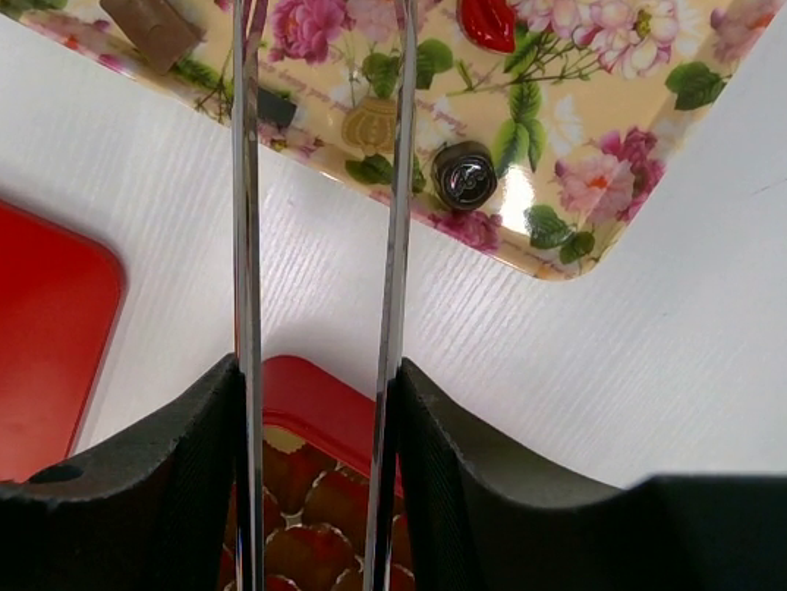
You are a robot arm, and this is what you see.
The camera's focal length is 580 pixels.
**How big is the gap between the gripper tips and the dark round chocolate in cm? Roughly is fine. Answer in a sentence.**
Measured from the fingertips, the dark round chocolate is 13 cm away.

**sideways offset the floral tray near [629, 40] vs gripper
Measure in cm. Roughly is fine. Answer in a sentence.**
The lateral move that lines the hand up with the floral tray near [629, 40] is 12 cm to the right.

**how much further does the gripper need to advance to be level with the floral tray near [629, 40]
Measure in cm. Roughly is fine. Answer in a sentence.**
The along-axis distance from the fingertips to the floral tray near [629, 40] works out to 14 cm.

